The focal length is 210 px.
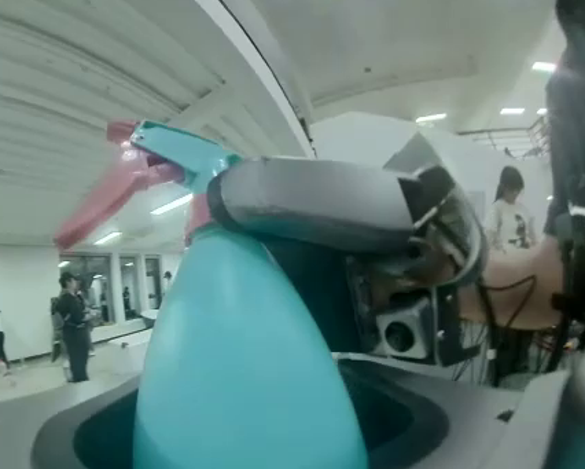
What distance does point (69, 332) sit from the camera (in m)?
1.361

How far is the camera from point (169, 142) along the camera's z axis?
10.2 centimetres

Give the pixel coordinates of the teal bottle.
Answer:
[245, 359]

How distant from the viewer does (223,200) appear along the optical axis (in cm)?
6.6

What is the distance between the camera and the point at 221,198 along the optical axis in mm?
66

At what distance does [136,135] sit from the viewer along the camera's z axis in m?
0.100
